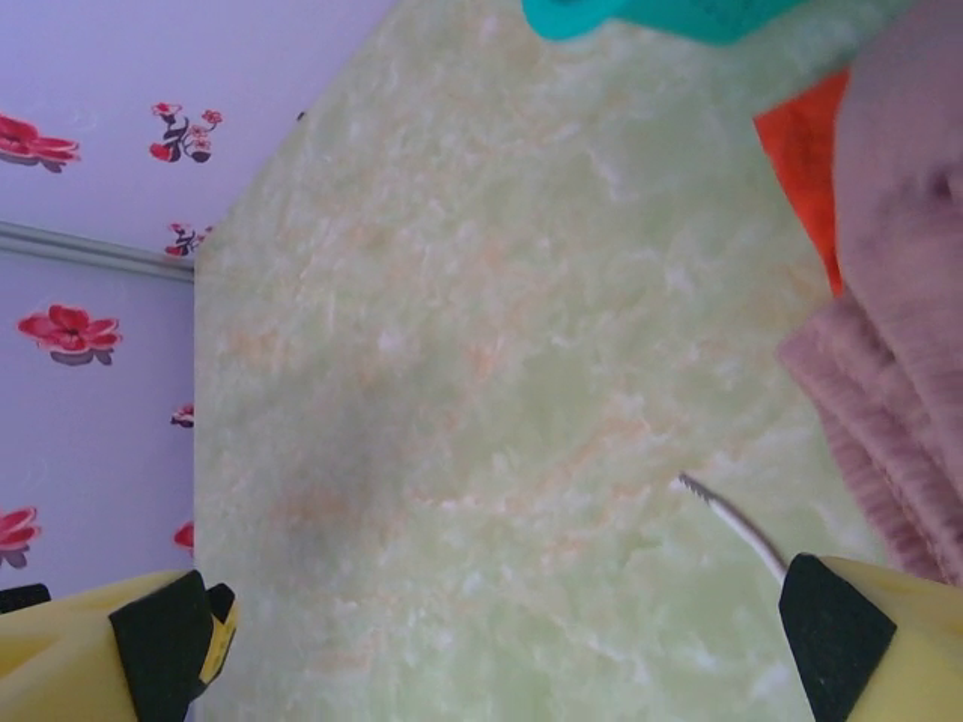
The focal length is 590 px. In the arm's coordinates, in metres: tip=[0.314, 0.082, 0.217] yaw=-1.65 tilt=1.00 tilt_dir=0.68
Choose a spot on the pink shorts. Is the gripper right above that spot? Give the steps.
Pink shorts: pixel (903, 301)
Going straight down, the gripper lands at: (875, 524)
Error right in the image ≈ 0.039 m
Error up in the image ≈ 0.062 m
Image right, in the arm's axes = (cos(yaw), sin(yaw)) = (cos(-1.65), sin(-1.65)) = (-0.079, -0.997)
Image up, in the arm's axes = (-sin(yaw), cos(yaw)) = (0.997, -0.079)
Move = error right · image right + error up · image up = 0.039 · (-0.079, -0.997) + 0.062 · (0.997, -0.079) = (0.059, -0.044) m
New position = tip + move = (0.314, 0.082) + (0.059, -0.044) = (0.373, 0.038) m
Distance to move = √(0.059² + (-0.044)²) = 0.074 m
Lined up (within 0.02 m)? 0.074 ≥ 0.02, so no
